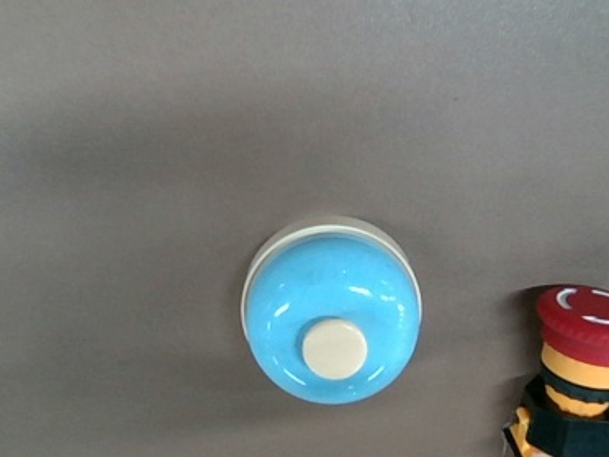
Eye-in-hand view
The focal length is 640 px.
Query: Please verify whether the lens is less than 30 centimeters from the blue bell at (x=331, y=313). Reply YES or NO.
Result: YES.
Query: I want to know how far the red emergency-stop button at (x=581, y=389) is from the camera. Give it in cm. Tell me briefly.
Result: Roughly 21 centimeters from the viewpoint.
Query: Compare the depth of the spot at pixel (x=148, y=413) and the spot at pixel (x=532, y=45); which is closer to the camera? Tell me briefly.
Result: The spot at pixel (x=532, y=45) is nearer the lens.
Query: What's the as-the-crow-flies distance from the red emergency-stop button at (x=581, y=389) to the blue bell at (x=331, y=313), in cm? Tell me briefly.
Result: I get 9 centimeters.
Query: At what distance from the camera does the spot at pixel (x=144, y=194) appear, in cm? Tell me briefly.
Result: Somewhere near 23 centimeters.
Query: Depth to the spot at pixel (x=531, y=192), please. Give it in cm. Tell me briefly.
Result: The depth is 22 centimeters.
